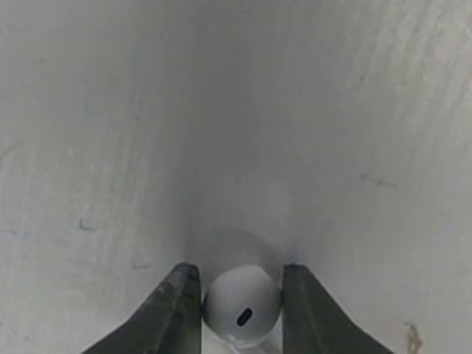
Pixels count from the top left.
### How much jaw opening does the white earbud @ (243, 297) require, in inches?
The true width of the white earbud @ (243, 297) is 0.6 in.

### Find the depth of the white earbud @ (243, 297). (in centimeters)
The range from the camera to the white earbud @ (243, 297) is 14.7 cm.

